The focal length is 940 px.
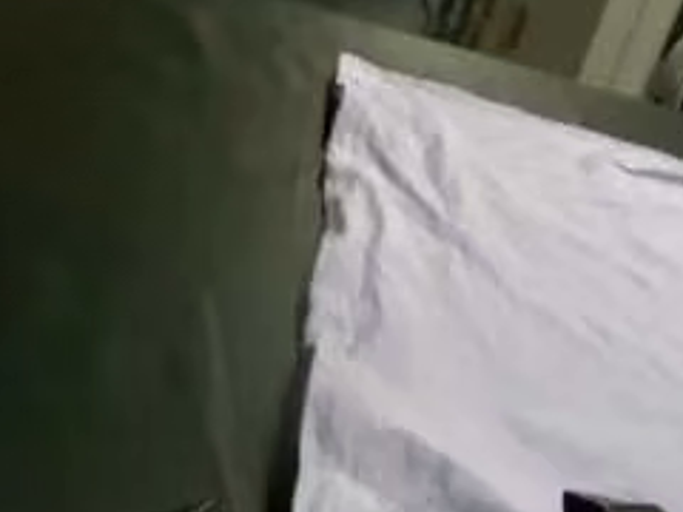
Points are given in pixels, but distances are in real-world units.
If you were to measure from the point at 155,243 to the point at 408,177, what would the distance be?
15.4 cm

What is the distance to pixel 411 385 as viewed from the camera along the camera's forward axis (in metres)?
0.35

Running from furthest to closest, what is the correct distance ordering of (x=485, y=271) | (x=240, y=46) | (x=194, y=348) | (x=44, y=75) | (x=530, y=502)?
(x=240, y=46) → (x=44, y=75) → (x=485, y=271) → (x=194, y=348) → (x=530, y=502)

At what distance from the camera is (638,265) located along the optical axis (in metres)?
0.49

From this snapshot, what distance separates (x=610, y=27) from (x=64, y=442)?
1.27m

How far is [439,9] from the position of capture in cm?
341.1

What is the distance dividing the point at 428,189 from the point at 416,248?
60mm

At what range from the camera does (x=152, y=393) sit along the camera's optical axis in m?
0.33

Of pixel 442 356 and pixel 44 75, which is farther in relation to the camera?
pixel 44 75

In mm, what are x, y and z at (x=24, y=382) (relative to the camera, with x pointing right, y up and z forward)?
(-108, -43, 318)

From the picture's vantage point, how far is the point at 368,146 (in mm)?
514

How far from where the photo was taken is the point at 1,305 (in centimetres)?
34.6

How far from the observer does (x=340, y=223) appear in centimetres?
44.3

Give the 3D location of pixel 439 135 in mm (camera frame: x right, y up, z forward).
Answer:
(58, 71, 553)

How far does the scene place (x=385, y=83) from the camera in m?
0.59

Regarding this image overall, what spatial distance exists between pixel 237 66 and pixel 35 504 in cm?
34.7

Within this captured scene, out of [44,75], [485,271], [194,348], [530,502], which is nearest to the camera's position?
[530,502]

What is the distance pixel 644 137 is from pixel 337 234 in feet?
1.03

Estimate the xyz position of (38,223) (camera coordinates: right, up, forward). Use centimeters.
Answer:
(-12.6, 1.3, 39.3)

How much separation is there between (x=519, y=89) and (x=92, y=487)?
46.6cm

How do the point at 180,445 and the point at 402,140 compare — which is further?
the point at 402,140

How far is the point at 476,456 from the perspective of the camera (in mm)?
326
